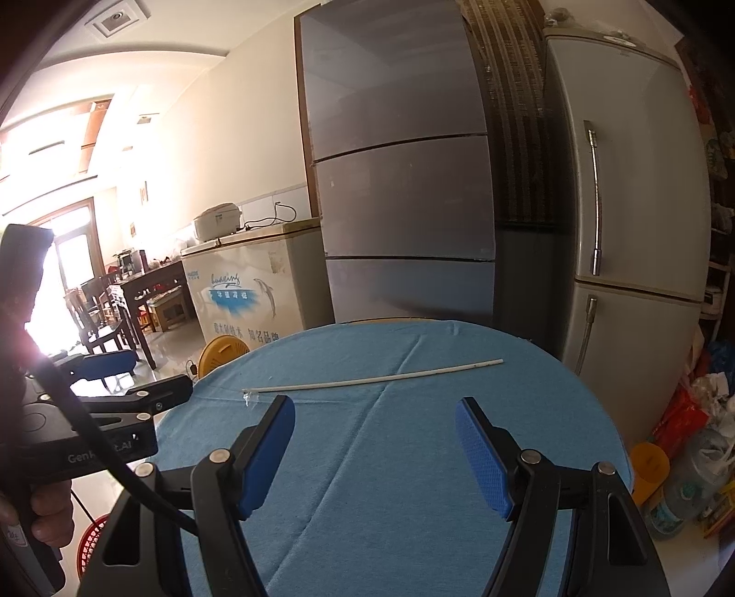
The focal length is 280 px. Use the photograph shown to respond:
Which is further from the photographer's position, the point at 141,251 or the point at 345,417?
the point at 141,251

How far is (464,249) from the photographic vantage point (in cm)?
68.8

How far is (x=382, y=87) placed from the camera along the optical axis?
0.573 meters

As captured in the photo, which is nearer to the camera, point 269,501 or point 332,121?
point 269,501

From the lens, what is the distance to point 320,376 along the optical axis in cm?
57.3

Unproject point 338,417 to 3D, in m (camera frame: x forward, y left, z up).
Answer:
(0.452, 0.054, -0.156)

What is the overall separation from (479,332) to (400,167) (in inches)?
18.81

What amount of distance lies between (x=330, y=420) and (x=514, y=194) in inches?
49.60

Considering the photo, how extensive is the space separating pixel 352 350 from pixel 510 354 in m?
0.360

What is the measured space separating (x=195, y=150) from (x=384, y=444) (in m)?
3.013

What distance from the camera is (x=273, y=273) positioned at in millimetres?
1153

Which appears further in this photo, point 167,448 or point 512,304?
point 512,304

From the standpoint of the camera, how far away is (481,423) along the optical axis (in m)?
0.099

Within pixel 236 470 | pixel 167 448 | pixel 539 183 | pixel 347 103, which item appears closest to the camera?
pixel 236 470

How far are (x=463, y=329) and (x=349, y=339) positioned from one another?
11.45 inches

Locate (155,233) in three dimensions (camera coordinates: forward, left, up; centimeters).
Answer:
(284.6, 290.5, 122.2)

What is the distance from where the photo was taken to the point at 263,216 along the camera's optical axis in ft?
6.031

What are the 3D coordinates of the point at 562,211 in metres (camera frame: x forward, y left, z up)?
(0.824, -0.726, 0.424)

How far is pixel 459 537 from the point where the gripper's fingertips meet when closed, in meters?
0.247

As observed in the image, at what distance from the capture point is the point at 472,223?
25.50 inches

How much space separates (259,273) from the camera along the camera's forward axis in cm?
119.5

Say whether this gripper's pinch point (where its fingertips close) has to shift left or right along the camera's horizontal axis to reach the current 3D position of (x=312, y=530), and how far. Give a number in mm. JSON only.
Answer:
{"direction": "left", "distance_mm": 70}

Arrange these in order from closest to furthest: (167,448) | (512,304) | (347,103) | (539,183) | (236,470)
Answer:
(236,470) < (167,448) < (347,103) < (539,183) < (512,304)

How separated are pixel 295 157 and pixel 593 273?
1745 millimetres

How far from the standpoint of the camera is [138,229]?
3.181 metres

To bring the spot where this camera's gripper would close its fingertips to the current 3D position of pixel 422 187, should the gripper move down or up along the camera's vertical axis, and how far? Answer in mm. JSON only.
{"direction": "up", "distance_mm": 393}

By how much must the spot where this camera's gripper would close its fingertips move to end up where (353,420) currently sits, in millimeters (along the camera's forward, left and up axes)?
(314, 29, -122)
